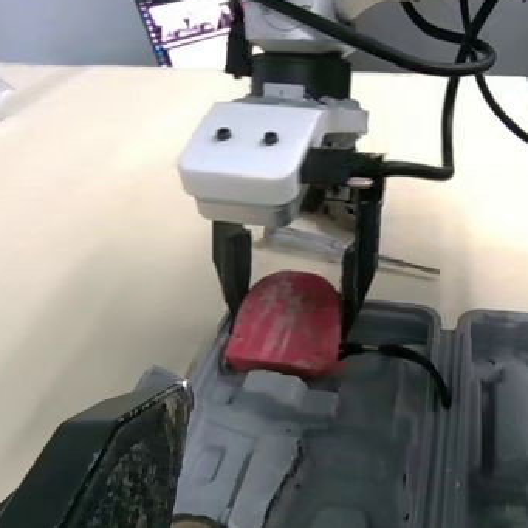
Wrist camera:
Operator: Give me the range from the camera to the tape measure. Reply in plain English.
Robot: It's 318 mm away.
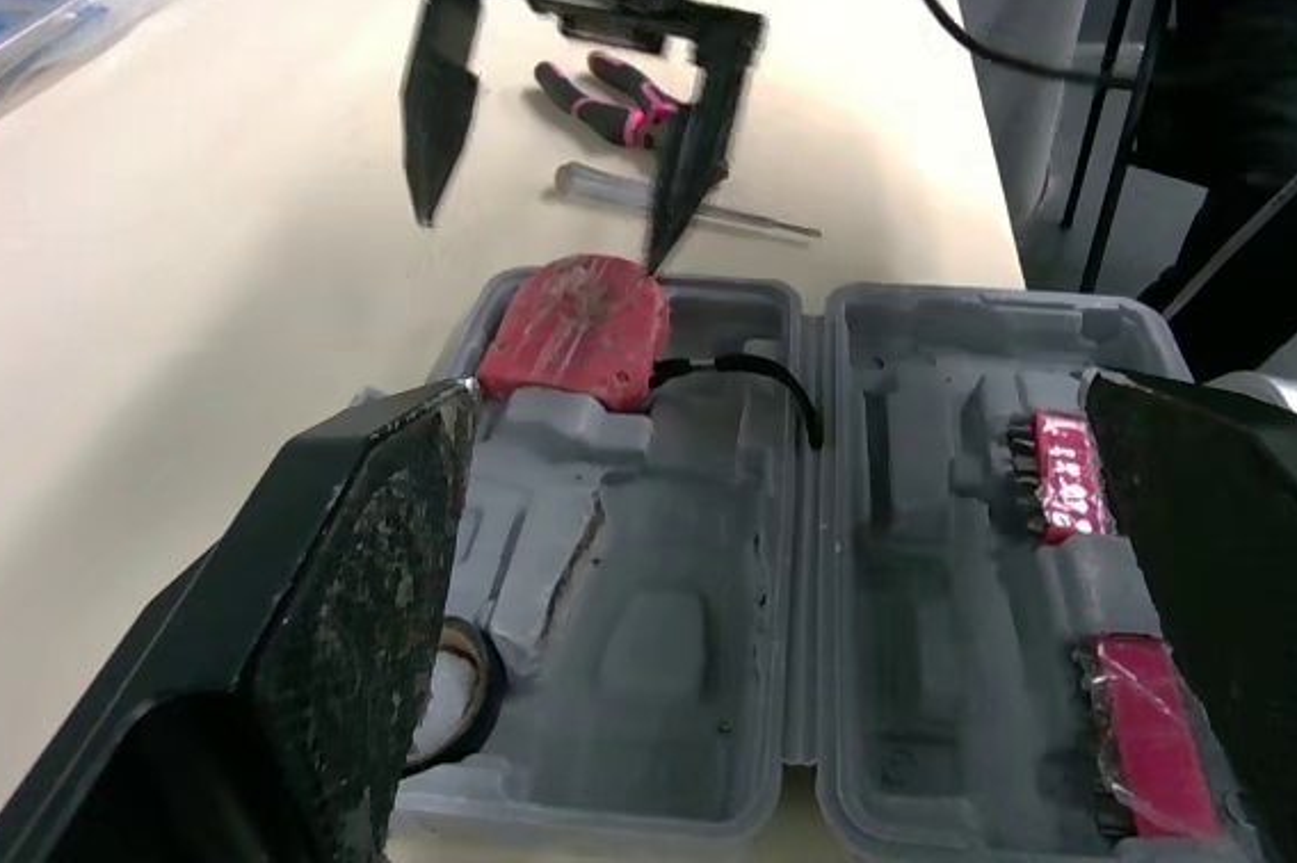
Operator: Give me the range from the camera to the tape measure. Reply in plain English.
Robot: It's 311 mm away.
